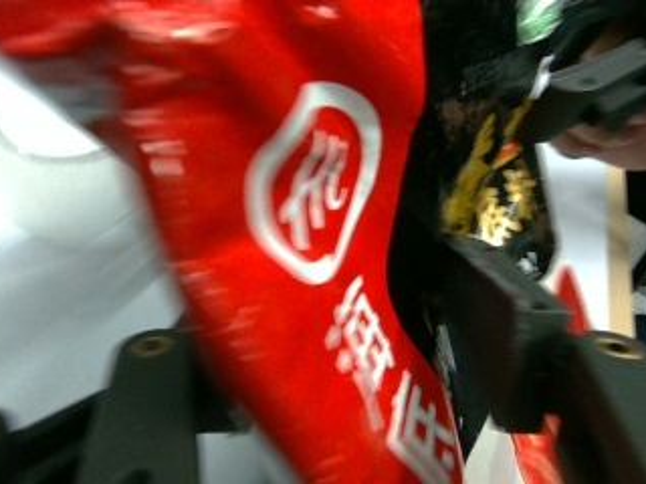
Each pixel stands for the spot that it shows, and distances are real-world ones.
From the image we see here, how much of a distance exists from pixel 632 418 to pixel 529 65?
0.107 meters

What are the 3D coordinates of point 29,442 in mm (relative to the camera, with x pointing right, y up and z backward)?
(-43, -29, -63)

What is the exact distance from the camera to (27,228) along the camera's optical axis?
16.1 cm

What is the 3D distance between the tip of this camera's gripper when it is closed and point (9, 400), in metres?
0.110

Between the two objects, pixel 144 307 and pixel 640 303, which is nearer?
pixel 144 307

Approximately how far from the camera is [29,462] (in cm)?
6.2

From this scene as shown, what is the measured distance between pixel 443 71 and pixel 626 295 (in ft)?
0.815

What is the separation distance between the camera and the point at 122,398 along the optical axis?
60 mm

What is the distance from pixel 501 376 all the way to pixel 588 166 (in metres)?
0.353

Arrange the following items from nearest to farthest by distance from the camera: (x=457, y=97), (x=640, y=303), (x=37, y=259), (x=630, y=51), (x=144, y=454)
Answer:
(x=144, y=454), (x=457, y=97), (x=630, y=51), (x=37, y=259), (x=640, y=303)

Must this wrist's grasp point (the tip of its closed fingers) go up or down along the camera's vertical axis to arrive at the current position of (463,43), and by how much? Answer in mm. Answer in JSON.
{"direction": "up", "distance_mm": 56}

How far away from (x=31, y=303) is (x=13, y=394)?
3.1 centimetres

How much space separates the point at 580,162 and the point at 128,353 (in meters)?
0.388

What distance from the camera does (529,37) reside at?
0.409ft

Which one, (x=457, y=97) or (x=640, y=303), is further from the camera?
(x=640, y=303)

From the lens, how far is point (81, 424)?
67mm

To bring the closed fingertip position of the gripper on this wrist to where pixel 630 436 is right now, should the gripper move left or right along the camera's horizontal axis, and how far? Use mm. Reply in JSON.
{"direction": "right", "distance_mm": 27}

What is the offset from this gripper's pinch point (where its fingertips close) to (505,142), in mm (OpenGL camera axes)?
(47, 37, -18)

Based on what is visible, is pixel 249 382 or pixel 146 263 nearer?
pixel 249 382

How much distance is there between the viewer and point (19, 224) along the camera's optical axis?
0.527ft

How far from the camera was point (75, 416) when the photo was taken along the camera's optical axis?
6.7cm

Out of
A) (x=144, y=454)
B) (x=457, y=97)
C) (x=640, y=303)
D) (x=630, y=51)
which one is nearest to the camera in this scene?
(x=144, y=454)

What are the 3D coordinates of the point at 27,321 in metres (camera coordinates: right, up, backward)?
(-0.098, -0.026, -0.143)

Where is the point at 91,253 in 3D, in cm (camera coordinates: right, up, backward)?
(-8.8, -0.4, -16.5)

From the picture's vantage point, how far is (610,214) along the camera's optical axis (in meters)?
0.328

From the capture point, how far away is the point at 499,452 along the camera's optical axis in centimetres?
17.3

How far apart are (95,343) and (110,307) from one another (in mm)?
14
